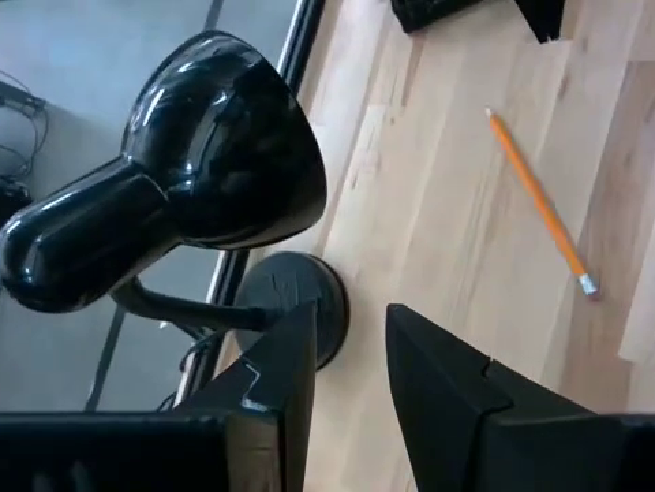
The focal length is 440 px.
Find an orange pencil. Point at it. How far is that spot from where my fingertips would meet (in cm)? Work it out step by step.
Where the fingertips would meet: pixel (359, 327), depth ≈ 11.0 cm
Orange pencil: pixel (556, 227), depth ≈ 35.0 cm
Forward = object depth − fingertip depth = 35.0 − 11.0 = 24.0 cm
Right of the fingertips ≈ 18.0 cm
Down from the fingertips ≈ -3.7 cm
Total distance = √(forward² + right² + down²) = √(24.0² + 18.0² + (-3.7)²) = 30.2 cm
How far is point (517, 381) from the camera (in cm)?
6.7
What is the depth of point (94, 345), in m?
1.893
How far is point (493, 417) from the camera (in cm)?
5.7
